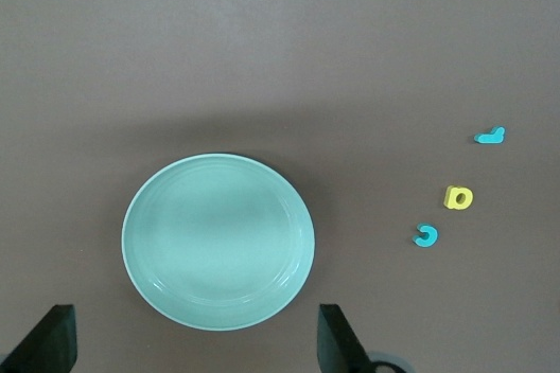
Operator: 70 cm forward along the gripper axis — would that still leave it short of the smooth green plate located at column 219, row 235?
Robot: no
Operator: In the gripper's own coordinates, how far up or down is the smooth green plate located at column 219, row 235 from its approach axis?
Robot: down by 4.5 cm
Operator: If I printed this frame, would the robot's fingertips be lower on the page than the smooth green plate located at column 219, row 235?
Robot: yes
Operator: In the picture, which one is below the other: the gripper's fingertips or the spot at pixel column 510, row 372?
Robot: the spot at pixel column 510, row 372
